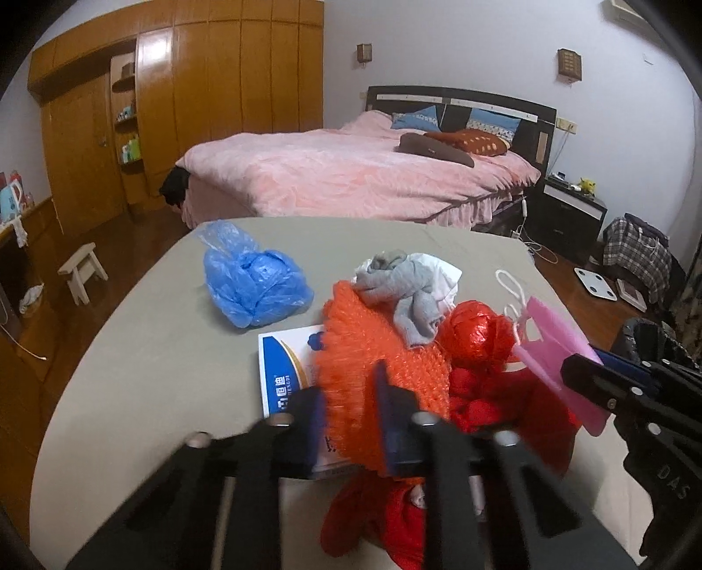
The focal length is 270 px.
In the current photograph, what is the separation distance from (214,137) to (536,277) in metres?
3.09

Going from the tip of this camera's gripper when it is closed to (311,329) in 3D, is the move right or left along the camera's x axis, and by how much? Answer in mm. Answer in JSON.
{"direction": "left", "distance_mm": 28}

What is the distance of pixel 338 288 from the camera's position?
189 mm

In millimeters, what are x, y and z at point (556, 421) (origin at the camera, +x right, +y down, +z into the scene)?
(118, 71, 109)

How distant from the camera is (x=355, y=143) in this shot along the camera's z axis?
119.7 cm

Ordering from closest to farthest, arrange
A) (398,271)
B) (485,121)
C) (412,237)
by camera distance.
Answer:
1. (398,271)
2. (412,237)
3. (485,121)

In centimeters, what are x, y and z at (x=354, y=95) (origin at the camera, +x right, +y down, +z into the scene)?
(3.4, -234.0, 246.1)

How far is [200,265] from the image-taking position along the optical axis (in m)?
0.32

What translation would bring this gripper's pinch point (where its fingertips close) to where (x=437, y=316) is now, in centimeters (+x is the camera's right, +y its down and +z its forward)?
(5.7, -2.3, 4.1)

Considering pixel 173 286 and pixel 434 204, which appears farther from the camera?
pixel 434 204

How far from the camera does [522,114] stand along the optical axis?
1365 millimetres

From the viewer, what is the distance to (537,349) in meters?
0.12

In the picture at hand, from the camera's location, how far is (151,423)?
14.6 cm

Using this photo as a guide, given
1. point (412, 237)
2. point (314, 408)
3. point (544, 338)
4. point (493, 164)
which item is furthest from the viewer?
point (493, 164)

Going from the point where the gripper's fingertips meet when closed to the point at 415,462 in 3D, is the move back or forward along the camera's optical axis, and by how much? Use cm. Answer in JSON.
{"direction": "back", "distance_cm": 6.7}

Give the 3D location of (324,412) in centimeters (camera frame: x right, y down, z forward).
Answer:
(-1.0, 4.1, 9.0)

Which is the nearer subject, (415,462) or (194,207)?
(415,462)

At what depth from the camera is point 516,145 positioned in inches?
58.32

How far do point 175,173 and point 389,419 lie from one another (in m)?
1.75

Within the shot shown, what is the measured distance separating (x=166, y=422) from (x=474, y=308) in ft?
0.79

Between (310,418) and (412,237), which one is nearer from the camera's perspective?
(310,418)

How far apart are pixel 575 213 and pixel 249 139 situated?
2.13m

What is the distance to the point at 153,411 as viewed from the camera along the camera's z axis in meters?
0.15

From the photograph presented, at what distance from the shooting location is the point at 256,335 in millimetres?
224

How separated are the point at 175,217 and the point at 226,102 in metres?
1.41

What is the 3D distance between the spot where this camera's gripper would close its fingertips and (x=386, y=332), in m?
0.04

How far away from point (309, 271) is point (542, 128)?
7.124 ft
